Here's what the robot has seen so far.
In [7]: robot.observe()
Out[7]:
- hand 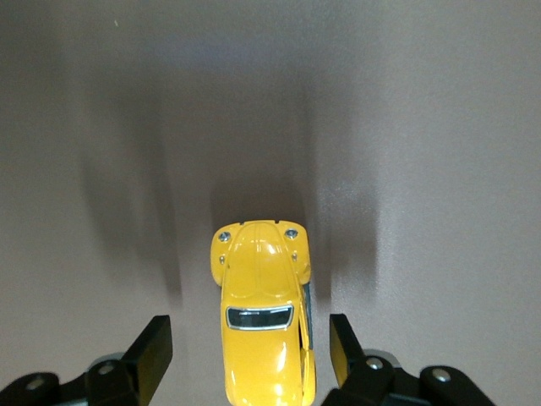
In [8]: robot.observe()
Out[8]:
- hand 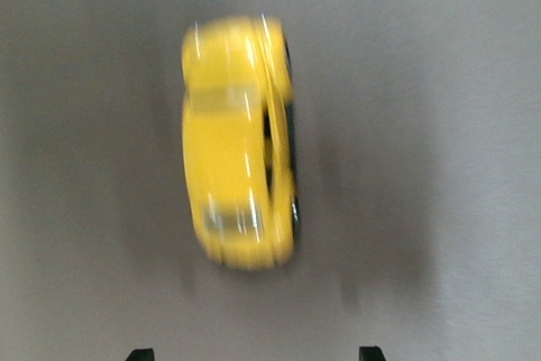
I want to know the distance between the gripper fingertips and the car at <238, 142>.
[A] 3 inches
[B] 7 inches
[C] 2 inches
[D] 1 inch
A
